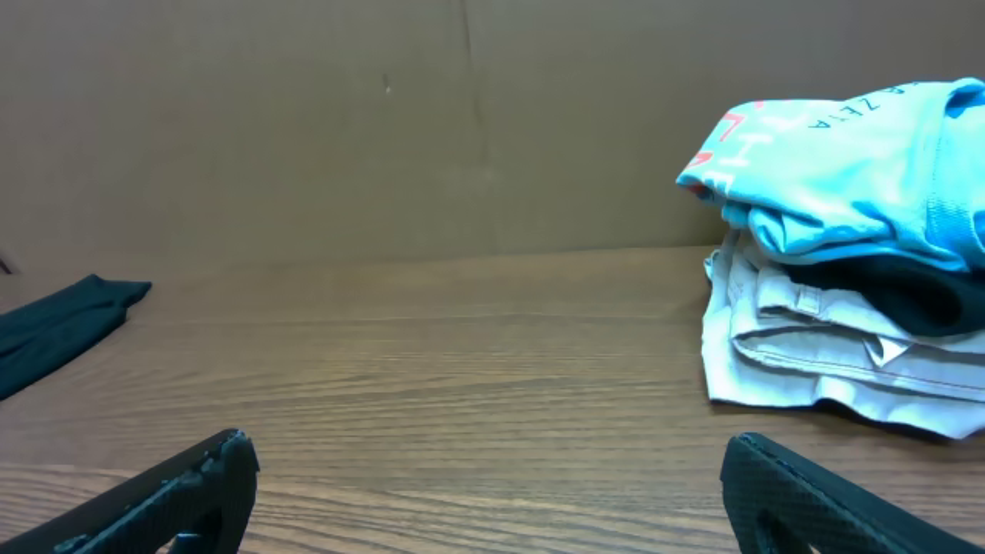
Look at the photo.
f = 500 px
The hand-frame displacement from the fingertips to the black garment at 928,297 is 25 cm to the right, 6 cm down and 18 cm forward.
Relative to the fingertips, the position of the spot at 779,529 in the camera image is lower.
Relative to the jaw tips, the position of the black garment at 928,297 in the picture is higher.
